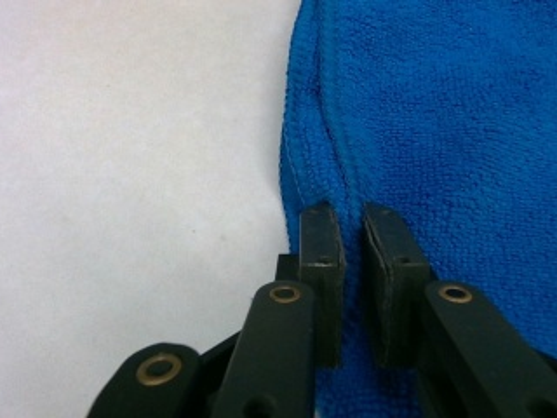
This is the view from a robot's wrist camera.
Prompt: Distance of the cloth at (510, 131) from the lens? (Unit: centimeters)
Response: 11.1

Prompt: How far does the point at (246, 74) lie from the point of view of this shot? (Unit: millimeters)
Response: 139

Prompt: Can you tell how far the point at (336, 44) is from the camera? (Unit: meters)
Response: 0.118

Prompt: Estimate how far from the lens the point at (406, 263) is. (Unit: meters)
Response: 0.072

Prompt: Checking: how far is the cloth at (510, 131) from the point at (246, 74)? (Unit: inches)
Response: 3.6

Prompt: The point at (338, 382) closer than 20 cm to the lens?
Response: Yes.

